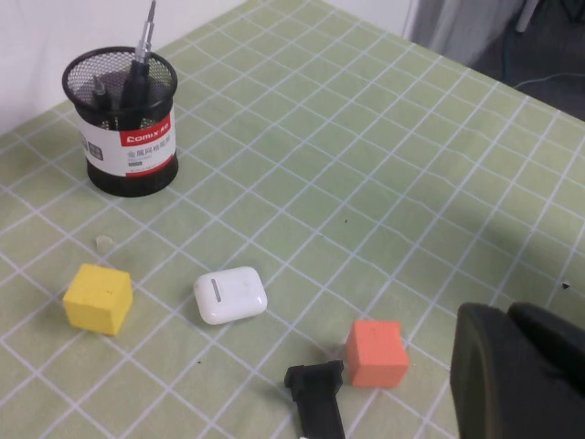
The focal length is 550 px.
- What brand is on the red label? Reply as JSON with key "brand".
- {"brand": "Comix"}
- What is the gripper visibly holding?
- nothing visible
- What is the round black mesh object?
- a pen holder
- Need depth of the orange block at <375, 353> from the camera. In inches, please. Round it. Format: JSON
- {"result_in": 16}
